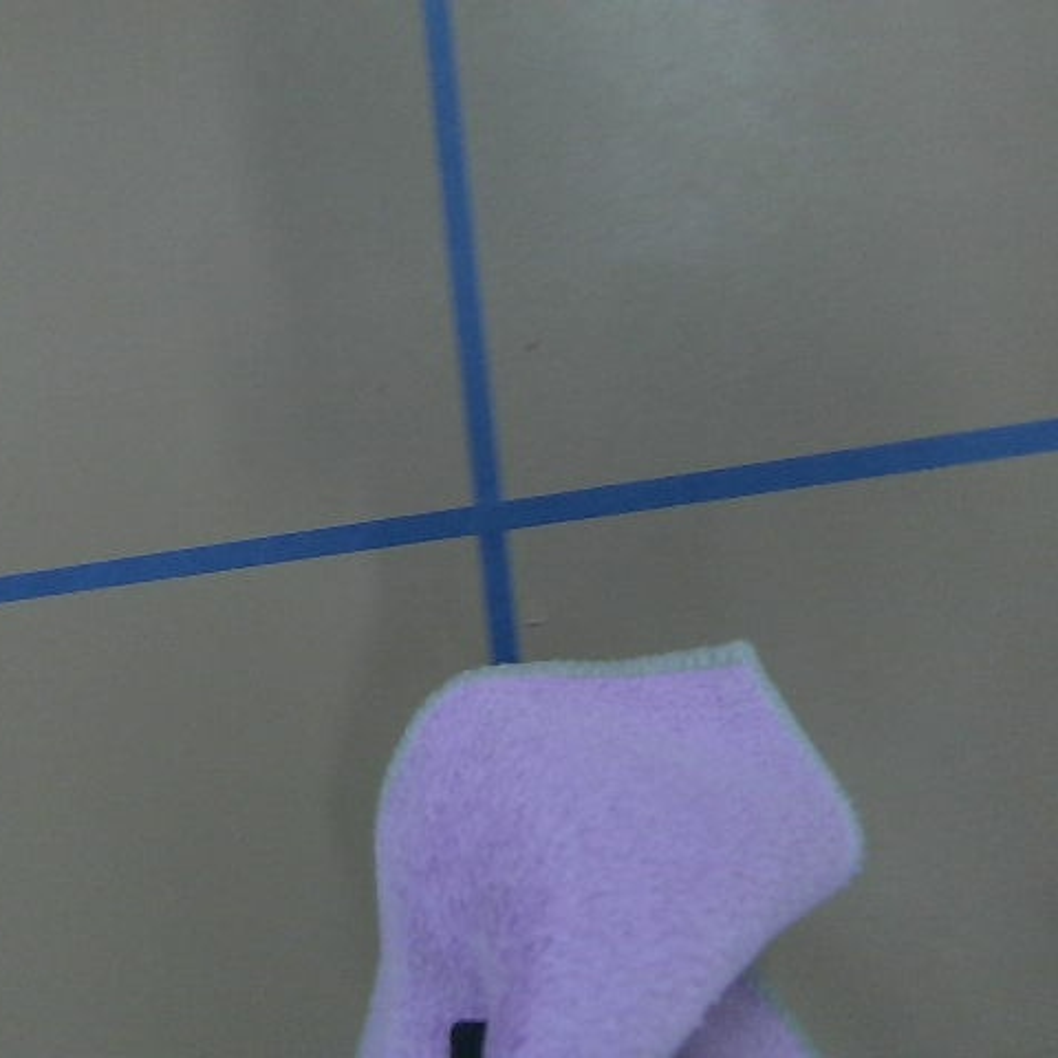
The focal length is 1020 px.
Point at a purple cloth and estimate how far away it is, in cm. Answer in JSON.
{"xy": [605, 832], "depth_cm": 18.6}
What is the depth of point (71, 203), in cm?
39.9
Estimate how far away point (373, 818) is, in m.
0.362
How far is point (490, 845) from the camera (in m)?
0.192
